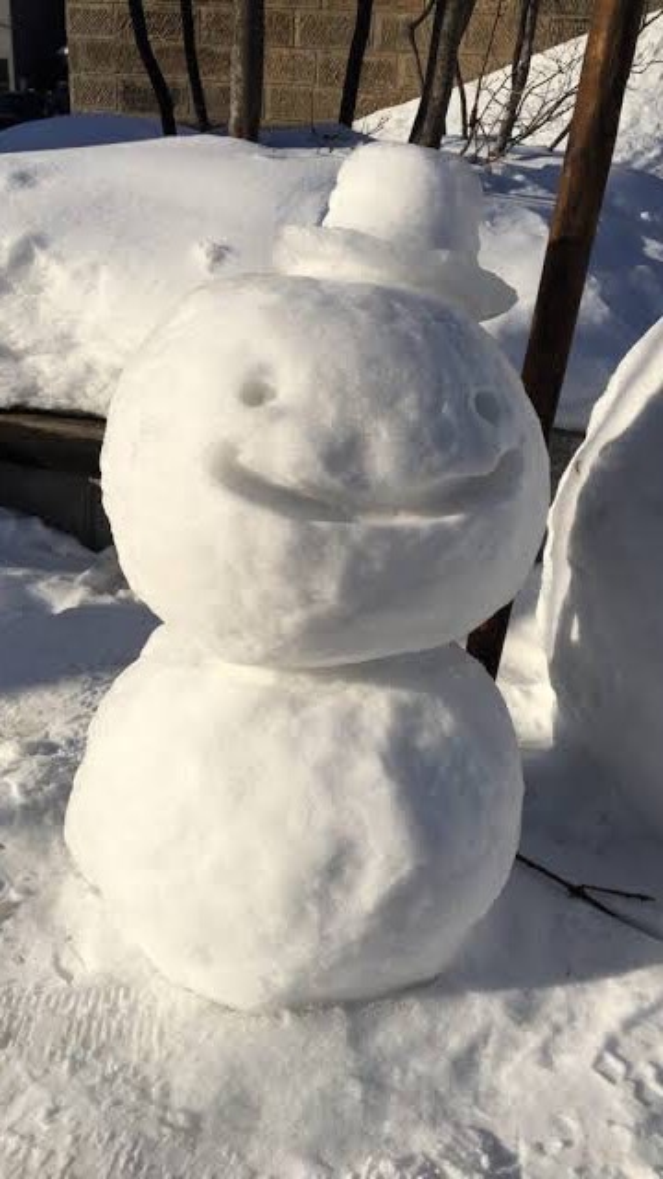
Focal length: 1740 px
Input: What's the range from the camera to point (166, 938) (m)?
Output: about 2.536m
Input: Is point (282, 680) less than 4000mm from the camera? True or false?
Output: true
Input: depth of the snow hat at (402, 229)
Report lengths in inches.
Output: about 94.5in
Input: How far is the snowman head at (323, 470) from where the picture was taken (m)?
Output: about 2.220m
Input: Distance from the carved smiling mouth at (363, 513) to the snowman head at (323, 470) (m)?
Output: about 0.090m
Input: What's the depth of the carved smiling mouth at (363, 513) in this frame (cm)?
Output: about 227.1cm
